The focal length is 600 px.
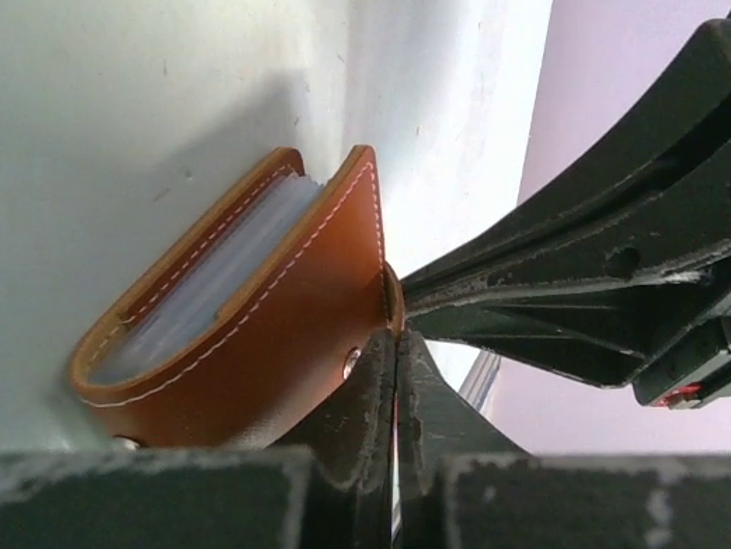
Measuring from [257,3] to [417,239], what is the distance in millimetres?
156

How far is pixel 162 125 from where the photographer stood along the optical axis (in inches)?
4.19

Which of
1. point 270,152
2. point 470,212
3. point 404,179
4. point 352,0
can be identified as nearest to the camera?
point 270,152

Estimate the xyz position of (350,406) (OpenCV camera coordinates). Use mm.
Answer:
(-2, 21, 96)

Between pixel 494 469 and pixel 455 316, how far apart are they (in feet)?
0.483

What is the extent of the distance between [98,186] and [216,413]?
0.144 feet

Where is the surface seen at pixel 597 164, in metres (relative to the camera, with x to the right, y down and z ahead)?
(0.060, -0.029, 0.153)

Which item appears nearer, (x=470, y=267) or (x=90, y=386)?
(x=90, y=386)

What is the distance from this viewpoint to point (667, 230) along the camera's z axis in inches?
5.18

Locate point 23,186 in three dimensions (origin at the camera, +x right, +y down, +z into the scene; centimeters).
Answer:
(-4.7, -1.2, 8.5)

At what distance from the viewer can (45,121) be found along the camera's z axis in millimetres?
86

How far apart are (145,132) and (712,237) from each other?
112 millimetres

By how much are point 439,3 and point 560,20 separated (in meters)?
0.363

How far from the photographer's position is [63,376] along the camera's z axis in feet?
0.327

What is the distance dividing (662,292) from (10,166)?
0.152m

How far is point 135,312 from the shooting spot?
10.6 centimetres

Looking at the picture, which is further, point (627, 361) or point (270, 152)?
point (627, 361)

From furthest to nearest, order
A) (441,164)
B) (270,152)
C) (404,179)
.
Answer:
1. (441,164)
2. (404,179)
3. (270,152)

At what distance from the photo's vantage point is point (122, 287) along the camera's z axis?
107mm

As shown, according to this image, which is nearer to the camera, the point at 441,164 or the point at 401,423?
the point at 401,423

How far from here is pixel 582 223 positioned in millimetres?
154

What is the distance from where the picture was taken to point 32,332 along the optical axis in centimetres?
9.2

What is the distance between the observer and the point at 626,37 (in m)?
0.514
